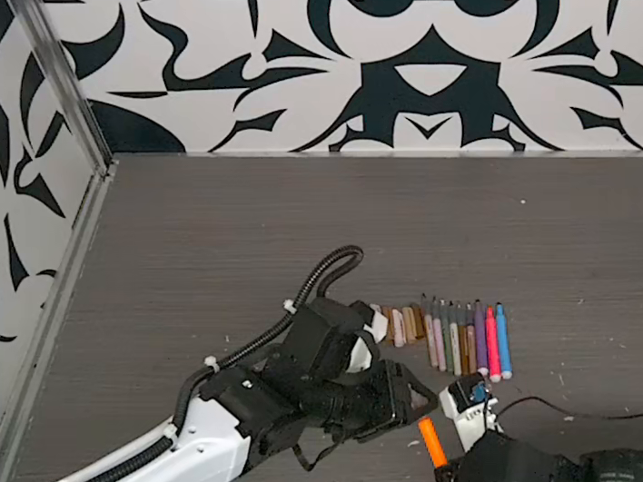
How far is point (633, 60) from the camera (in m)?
1.141
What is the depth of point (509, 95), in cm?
117.8
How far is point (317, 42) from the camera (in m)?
1.103
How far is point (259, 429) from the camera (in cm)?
57.1
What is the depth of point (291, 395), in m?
0.633
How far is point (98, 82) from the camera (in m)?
1.151
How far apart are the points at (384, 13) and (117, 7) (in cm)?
40.5
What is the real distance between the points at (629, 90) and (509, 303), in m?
0.440
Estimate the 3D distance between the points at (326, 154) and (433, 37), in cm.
30.7
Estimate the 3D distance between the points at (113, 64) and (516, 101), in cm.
67.7
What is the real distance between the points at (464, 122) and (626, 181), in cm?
31.9
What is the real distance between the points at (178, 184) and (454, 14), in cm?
57.6
